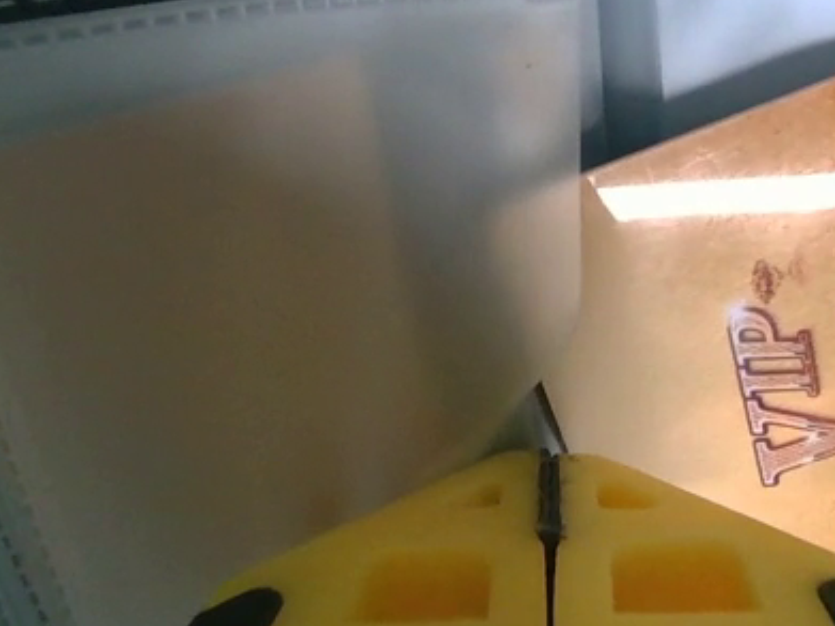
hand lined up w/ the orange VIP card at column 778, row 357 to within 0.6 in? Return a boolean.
false
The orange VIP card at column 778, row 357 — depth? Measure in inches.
Somewhere near 3.7 in.
